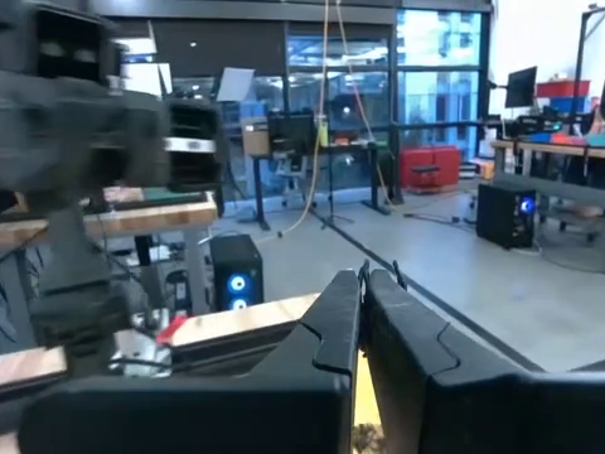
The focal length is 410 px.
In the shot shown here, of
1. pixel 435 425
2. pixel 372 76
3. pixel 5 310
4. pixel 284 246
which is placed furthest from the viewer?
pixel 372 76

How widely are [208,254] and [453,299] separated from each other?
1.506 meters

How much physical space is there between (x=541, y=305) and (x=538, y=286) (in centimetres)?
27.5

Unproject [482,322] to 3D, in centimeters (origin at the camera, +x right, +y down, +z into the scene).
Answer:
(101.3, 53.5, 224.8)

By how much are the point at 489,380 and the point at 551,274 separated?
3.210 metres

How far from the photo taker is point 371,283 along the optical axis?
3.89 inches

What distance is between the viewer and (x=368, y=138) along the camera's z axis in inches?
186.05

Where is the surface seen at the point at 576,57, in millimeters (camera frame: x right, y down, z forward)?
(2447, -1515, 3459)

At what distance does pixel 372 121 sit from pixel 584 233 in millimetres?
2467

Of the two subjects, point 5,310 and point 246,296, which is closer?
point 5,310

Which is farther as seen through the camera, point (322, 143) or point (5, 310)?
point (322, 143)

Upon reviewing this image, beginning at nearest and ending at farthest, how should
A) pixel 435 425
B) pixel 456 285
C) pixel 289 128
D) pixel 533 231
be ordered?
1. pixel 435 425
2. pixel 456 285
3. pixel 533 231
4. pixel 289 128

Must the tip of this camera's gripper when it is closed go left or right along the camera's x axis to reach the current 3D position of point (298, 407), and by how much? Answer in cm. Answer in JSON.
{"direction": "left", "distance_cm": 1.8}

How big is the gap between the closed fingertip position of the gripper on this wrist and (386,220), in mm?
4268

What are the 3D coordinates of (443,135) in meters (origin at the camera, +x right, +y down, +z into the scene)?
(1.792, -1.165, 5.100)

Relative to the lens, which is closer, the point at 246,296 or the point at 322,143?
the point at 246,296

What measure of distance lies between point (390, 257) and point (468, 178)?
269.6 centimetres

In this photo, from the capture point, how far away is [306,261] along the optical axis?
10.800ft

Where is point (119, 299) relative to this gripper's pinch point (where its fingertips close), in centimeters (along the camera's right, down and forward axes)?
(-21.8, 6.2, 35.5)

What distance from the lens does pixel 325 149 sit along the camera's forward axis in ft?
14.698

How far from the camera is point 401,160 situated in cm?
485.7

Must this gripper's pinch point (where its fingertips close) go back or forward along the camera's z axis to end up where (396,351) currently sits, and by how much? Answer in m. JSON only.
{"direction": "back", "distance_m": 0.035}

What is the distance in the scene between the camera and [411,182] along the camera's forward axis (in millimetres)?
4941

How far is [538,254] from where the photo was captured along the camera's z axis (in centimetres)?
309.8

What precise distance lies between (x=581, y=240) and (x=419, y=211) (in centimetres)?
162.4

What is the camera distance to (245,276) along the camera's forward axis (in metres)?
2.013

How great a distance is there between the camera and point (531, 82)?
3.283 meters
